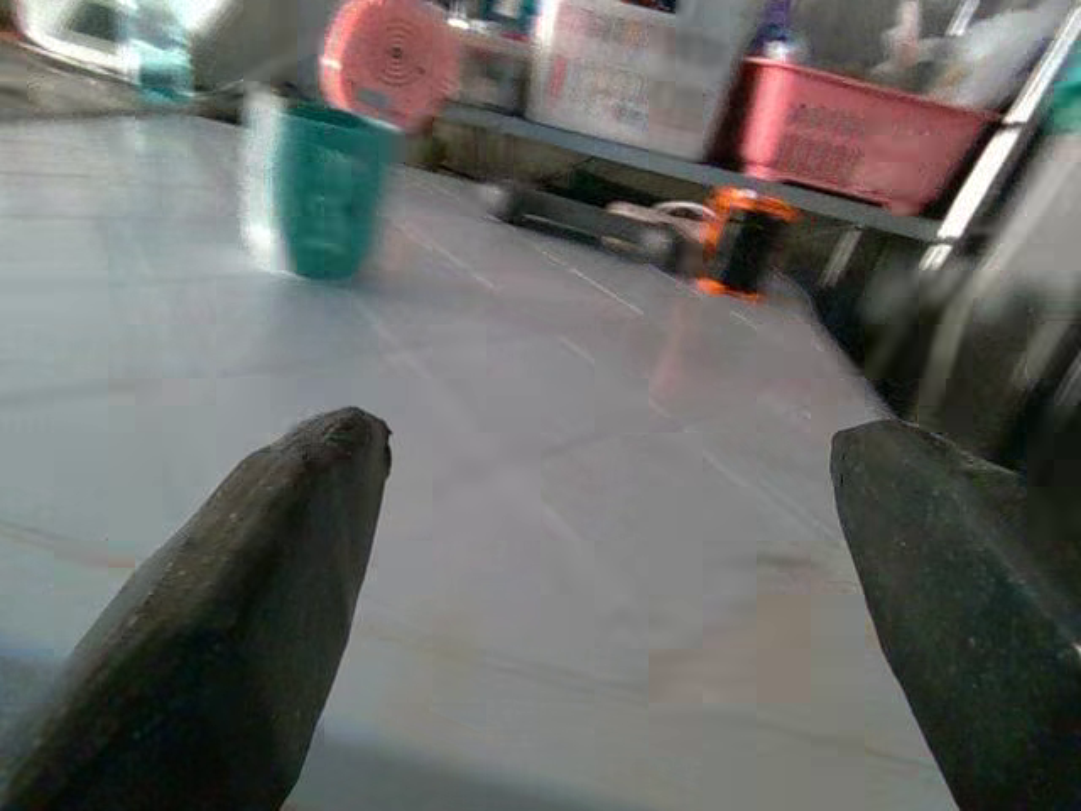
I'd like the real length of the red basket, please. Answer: I'd guess 263 mm.
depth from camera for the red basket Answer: 770 mm or so.
